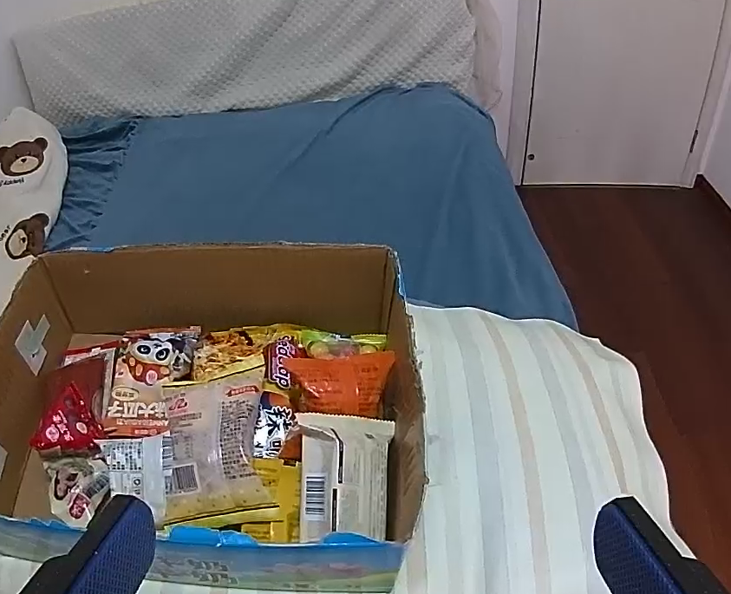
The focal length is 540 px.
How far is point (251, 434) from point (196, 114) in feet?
4.510

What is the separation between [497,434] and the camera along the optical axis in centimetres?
40.9

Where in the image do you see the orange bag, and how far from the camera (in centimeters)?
(342, 383), 36.2 centimeters

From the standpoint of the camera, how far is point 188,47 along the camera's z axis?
1.410m

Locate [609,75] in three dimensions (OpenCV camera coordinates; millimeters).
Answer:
(820, -768, 1595)

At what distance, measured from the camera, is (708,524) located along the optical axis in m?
0.981

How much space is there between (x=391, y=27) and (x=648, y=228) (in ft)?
3.654

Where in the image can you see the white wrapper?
[347,470]

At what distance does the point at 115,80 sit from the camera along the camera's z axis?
1.439 meters

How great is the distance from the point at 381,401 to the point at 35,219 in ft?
3.794

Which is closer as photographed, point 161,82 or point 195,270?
point 195,270

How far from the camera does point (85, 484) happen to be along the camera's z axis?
339mm

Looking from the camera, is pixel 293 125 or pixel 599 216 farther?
pixel 599 216

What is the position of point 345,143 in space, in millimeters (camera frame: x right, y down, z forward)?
(-50, -384, 1312)

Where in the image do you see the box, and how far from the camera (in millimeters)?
(204, 275), 429 millimeters

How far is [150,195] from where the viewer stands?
1.230m

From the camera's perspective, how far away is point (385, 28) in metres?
1.418

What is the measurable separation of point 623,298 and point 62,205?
1604 millimetres

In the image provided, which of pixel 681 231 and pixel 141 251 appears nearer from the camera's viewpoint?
pixel 141 251

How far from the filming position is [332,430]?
0.335 m
